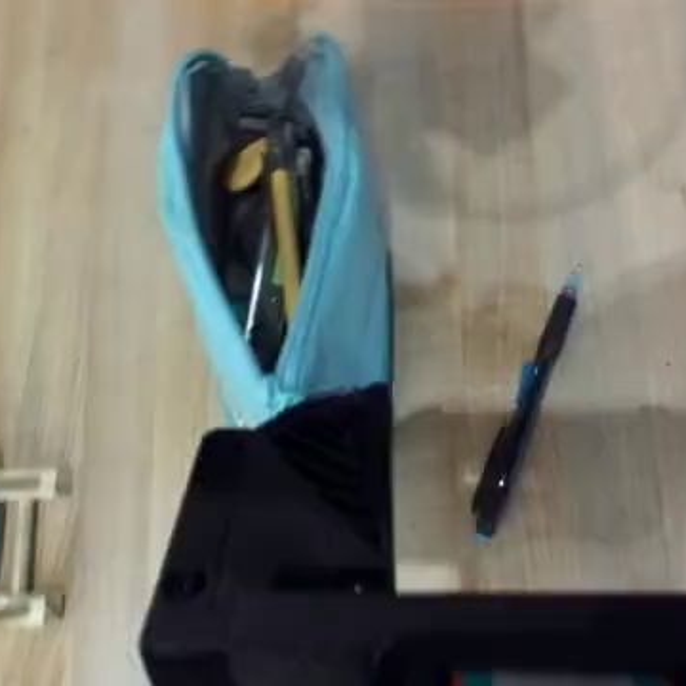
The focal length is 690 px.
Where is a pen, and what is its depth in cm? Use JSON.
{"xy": [524, 412], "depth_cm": 35.1}
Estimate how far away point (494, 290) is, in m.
0.373
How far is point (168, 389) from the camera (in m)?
0.404
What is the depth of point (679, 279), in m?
0.353
